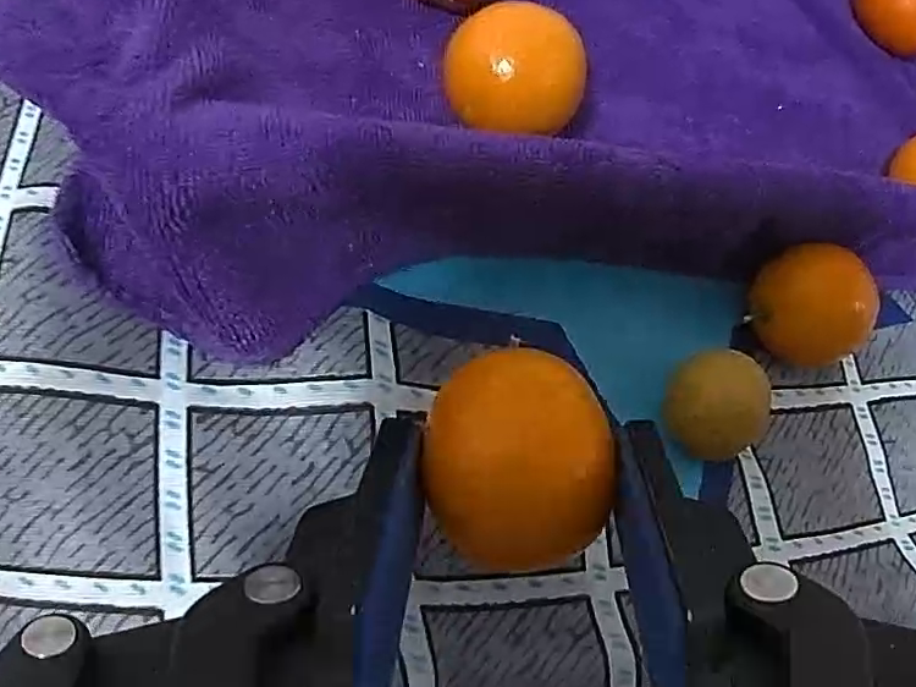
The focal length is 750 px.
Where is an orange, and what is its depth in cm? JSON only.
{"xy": [518, 452], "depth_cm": 10.4}
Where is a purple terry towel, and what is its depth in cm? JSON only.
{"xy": [233, 61], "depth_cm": 13.7}
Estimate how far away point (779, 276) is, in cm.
17.1
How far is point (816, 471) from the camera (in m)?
0.171
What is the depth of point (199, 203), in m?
0.115
